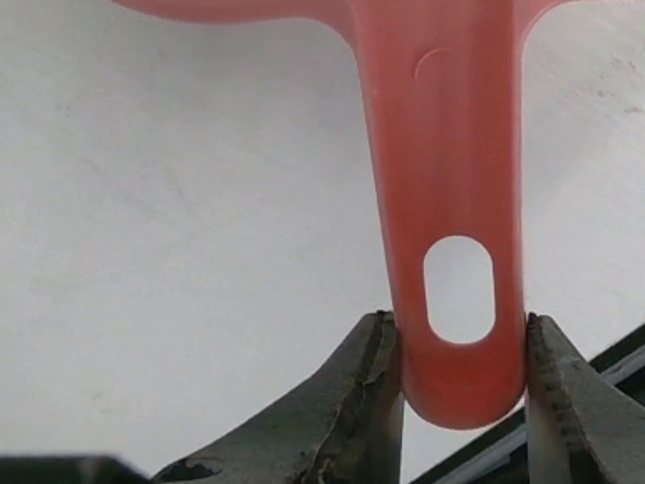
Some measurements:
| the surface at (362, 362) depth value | 11 centimeters. |
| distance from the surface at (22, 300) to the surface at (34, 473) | 25 centimeters. |
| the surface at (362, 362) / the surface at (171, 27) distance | 11 centimeters. |
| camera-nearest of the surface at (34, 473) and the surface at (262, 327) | The surface at (34, 473). |
